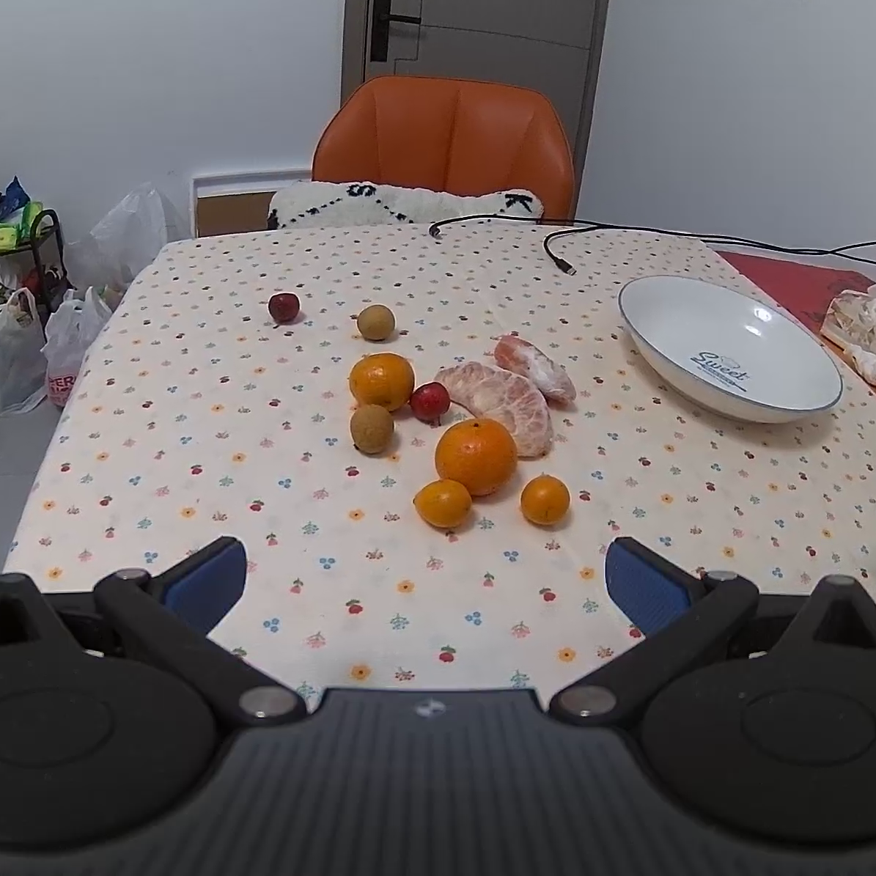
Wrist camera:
Flicking between left and right images of a stereo camera here, which would appear to jump more: the small orange @ <476, 450> or the small red fruit @ <285, 305>?
Answer:
the small orange
If the small orange @ <476, 450> and the small red fruit @ <285, 305> were towed in a line straight toward the camera, would the small orange @ <476, 450> be in front?
Answer:
yes
When shrinking the frame from the left edge only, which survives the crop longest, the small red fruit @ <285, 305> or the small orange @ <476, 450>?
Answer:
the small orange
To slide the small orange @ <476, 450> until it touches the small red fruit @ <285, 305>, which way, right or left, must the small orange @ <476, 450> be pushed as seen in the image?
Answer:
left
